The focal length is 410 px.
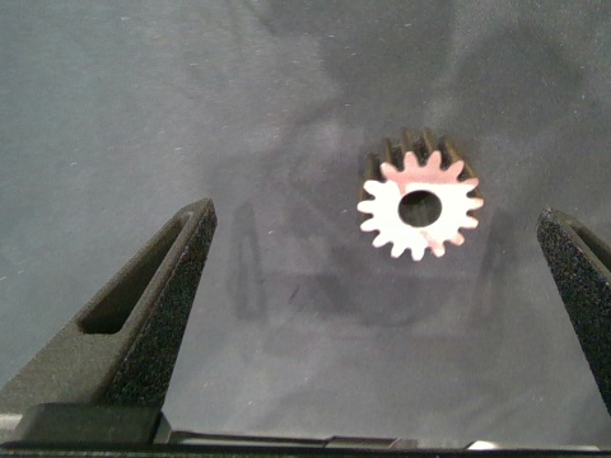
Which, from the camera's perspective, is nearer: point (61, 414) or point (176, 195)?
point (61, 414)

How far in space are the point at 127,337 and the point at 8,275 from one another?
0.170m

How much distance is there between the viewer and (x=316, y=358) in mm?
219

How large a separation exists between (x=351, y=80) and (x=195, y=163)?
0.227 ft

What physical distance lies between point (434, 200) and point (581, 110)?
62 millimetres

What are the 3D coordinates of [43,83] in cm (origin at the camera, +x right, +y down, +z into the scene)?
(-9.4, -5.3, 15.7)

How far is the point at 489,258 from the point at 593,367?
0.087m

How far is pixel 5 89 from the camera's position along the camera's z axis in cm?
16.0

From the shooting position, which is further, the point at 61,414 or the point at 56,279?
the point at 56,279

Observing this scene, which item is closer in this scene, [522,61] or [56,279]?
[522,61]

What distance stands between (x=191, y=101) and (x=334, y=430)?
20.4 cm

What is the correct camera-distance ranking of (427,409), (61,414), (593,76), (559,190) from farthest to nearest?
1. (427,409)
2. (559,190)
3. (593,76)
4. (61,414)

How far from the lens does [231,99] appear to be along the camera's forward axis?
0.153 metres

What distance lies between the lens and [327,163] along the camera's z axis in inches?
6.35

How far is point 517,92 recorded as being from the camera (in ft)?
0.456

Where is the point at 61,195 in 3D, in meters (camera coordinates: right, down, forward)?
(-0.102, -0.014, 0.182)

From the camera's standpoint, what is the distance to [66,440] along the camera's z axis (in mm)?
61

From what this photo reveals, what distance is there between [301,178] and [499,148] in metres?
0.077

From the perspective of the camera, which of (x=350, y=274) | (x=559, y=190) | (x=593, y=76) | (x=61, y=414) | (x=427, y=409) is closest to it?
(x=61, y=414)

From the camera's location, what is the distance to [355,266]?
0.186m

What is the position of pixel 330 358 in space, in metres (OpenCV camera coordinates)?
(0.014, 0.068, 0.218)

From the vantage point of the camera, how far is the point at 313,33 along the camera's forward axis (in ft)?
0.452

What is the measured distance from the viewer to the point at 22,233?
19.5 centimetres
